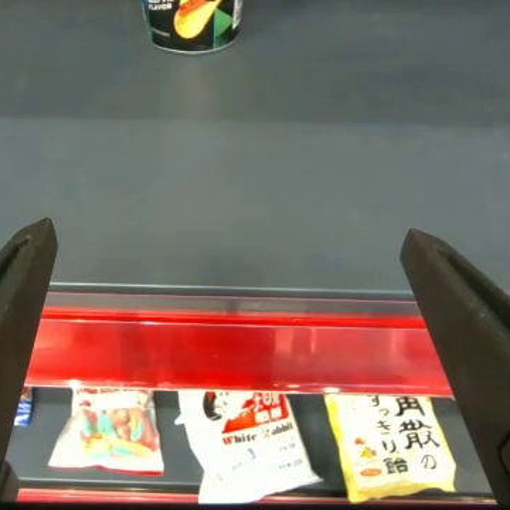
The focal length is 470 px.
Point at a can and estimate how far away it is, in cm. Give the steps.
Pixel: (193, 26)
Opposite edges: (148, 26), (238, 26)
Size in the image = 238 - 148 = 90 px
Real size ~ 5.3 cm
Depth = focal length * real size / size in the image = 470 * 5.3 / 90 = 27.7 cm
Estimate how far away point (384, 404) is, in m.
0.495
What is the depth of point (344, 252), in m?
0.180
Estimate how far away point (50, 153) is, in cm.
22.1
